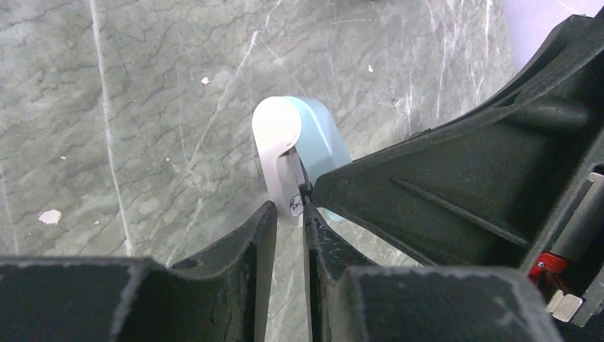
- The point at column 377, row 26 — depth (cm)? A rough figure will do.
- 25 cm.
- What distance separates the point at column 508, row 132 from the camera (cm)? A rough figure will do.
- 10 cm.
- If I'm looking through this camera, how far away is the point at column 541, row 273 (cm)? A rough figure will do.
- 10 cm.
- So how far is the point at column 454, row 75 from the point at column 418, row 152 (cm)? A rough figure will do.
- 25 cm.
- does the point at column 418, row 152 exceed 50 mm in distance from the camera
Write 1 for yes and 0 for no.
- 1
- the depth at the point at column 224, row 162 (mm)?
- 179 mm.
